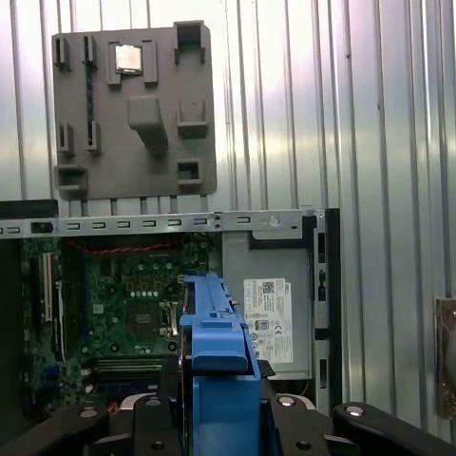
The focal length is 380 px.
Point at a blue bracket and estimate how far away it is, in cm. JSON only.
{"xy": [223, 360], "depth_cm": 12.0}
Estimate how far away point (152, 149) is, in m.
0.491
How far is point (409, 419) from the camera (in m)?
0.505
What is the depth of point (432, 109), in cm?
49.4
